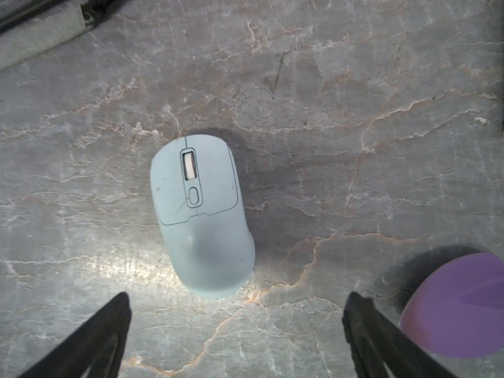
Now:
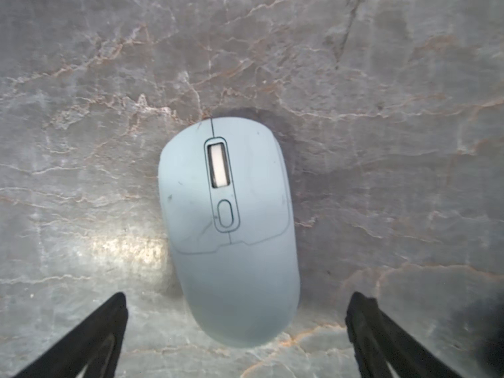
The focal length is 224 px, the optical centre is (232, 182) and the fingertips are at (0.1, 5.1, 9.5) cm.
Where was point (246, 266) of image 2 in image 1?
[208, 231]
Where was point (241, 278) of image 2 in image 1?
[205, 239]
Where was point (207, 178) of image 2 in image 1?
[181, 174]
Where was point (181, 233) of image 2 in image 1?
[165, 211]
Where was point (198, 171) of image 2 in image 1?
[176, 170]
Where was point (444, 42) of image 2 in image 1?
[345, 77]
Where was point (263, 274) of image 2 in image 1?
[220, 236]
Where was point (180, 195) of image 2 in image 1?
[164, 187]
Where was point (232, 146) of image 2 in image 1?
[198, 153]
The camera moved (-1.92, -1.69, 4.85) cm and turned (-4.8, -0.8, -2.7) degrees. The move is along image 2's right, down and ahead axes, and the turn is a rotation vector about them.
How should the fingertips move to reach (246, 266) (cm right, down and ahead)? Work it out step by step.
Match in image 1: (208, 231)
Lens distortion: small
Without the rotation = (208, 231) rotated by (4.8, 0.8, 2.7) degrees = (210, 211)
Parallax in y = 211 - 266 = -55 px
Pixels from centre = 211 - 182 = 29 px
Depth = (focal length × move down - pixels from centre × move ahead) / parallax = (224 × (-1.69) - 29 × 4.85) / (-55) = (-378.56 - 140.65) / (-55) = -519.21 / (-55) = 9.4 cm
Right of the camera ≈ 0.6 cm
Down from the camera ≈ 3.3 cm
From the fingertips = (right, down, depth) - fingertips = (0.6, 3.3, 9.4) - (0.1, 5.1, 9.5) = (0.5, -1.8, -0.1) cm
Would closing now pinch that exact spot? maybe
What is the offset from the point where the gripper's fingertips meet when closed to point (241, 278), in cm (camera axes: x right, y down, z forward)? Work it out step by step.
Match in image 1: (205, 239)
Lens distortion: small
Without the rotation = (205, 239) rotated by (4.8, 0.8, 2.7) degrees = (206, 218)
Parallax in y = 218 - 278 = -60 px
Pixels from centre = 218 - 182 = 36 px
Depth = (focal length × move down - pixels from centre × move ahead) / parallax = (224 × (-1.69) - 36 × 4.85) / (-60) = (-378.56 - 174.6) / (-60) = -553.16 / (-60) = 9.2 cm
Right of the camera ≈ 0.4 cm
Down from the camera ≈ 3.7 cm
From the fingertips = (right, down, depth) - fingertips = (0.4, 3.7, 9.2) - (0.1, 5.1, 9.5) = (0.3, -1.4, -0.3) cm
Would closing now pinch that exact spot? maybe
